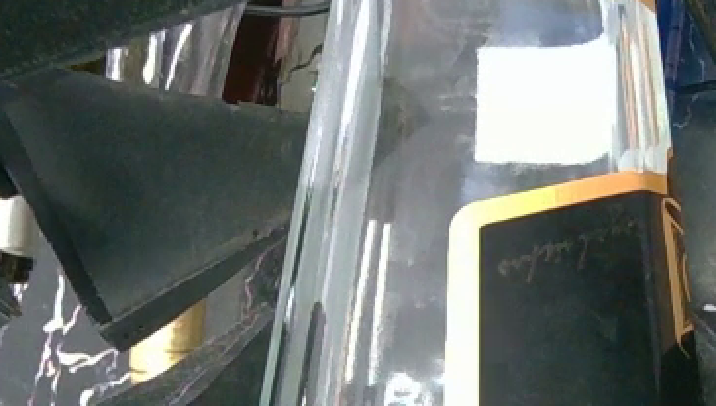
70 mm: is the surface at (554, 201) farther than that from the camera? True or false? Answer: true
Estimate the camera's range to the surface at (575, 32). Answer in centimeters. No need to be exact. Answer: 14 cm
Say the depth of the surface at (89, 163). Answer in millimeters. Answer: 213 mm
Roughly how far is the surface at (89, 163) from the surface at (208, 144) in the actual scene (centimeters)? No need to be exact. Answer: 3 cm
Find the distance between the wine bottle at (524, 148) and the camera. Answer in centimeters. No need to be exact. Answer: 13 cm
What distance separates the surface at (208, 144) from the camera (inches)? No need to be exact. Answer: 8 in
